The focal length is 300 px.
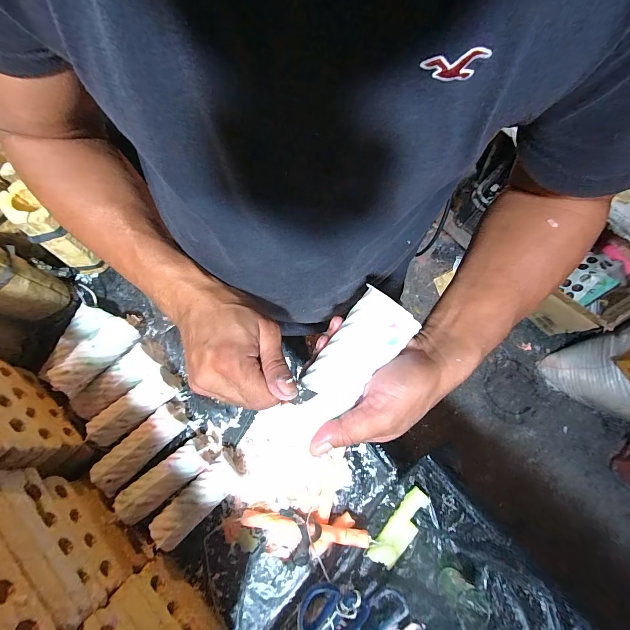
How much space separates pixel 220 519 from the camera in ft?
1.556

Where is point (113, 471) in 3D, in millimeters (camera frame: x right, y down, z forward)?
(-298, 232, 442)

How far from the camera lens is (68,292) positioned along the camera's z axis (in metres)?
0.537

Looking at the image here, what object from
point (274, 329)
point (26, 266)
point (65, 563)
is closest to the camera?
point (274, 329)

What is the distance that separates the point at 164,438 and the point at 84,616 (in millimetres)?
209

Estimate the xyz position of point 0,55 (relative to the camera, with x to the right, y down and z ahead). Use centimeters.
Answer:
(-21.3, -17.6, 20.2)

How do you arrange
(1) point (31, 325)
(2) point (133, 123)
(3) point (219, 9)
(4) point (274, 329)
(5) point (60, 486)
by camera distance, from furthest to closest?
(1) point (31, 325), (5) point (60, 486), (4) point (274, 329), (2) point (133, 123), (3) point (219, 9)

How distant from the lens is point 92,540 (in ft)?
1.248

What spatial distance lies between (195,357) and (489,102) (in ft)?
0.808

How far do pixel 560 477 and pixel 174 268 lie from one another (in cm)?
164.4

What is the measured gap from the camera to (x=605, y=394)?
1.160m

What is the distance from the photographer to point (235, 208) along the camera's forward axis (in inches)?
8.39

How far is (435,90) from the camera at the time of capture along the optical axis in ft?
0.466

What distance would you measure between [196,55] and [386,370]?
219 millimetres

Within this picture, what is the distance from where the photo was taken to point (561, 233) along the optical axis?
0.263 m

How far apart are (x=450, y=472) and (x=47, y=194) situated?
66.7 centimetres

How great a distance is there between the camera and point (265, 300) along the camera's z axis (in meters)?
0.290

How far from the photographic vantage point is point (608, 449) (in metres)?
1.233

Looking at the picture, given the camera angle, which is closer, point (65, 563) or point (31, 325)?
point (65, 563)

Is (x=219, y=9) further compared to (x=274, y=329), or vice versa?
(x=274, y=329)

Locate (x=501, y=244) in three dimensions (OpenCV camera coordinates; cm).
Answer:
(17.2, -6.5, 27.5)

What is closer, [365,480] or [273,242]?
[273,242]

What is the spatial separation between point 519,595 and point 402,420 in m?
0.506
